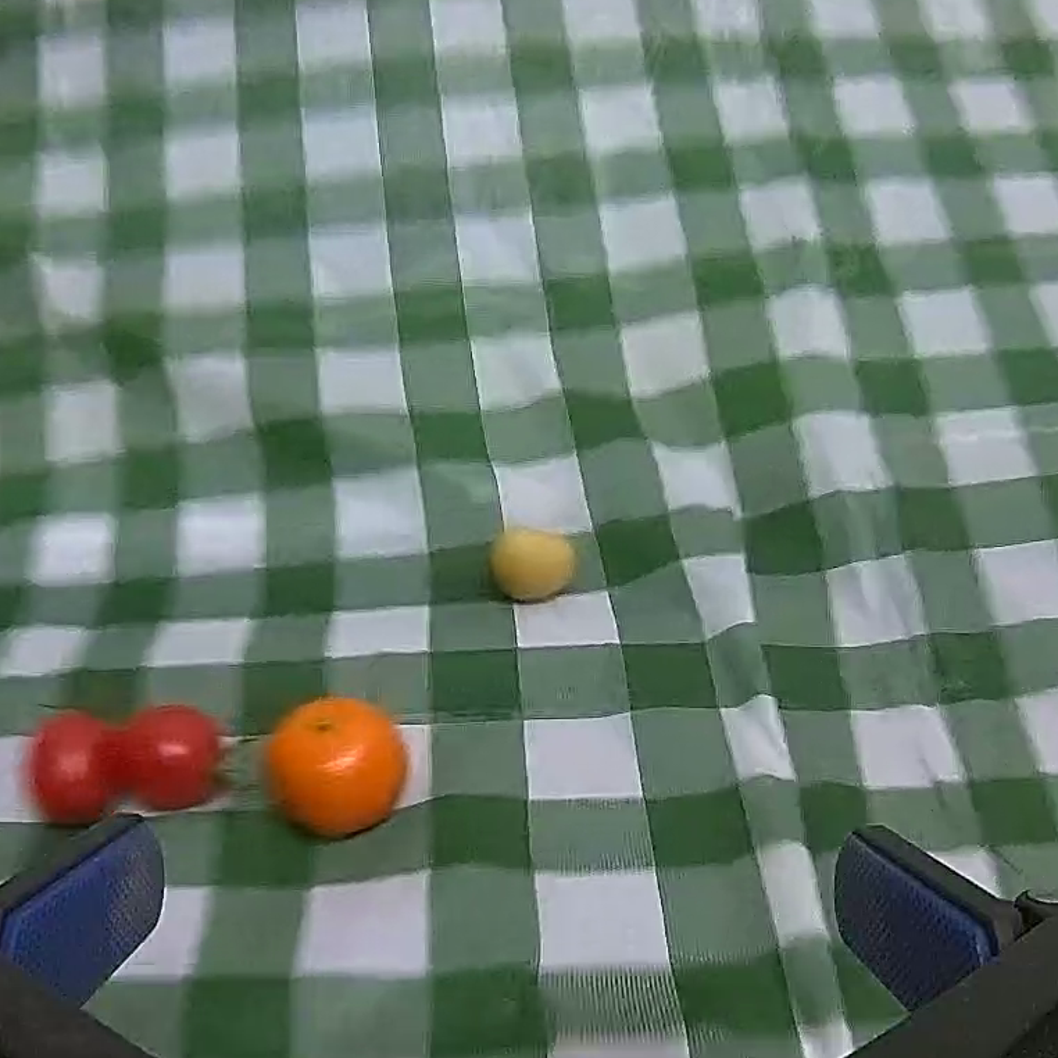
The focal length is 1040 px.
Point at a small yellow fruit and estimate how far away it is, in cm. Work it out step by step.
Location: (529, 565)
Edge pixels: (490, 565), (575, 565)
Span in the image = 575 - 490 = 85 px
Actual span: about 2.9 cm
Distance = focal length * actual span / span in the image = 1040 * 2.9 / 85 = 35.5 cm
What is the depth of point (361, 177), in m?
0.422
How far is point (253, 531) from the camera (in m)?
0.386
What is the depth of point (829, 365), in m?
0.378
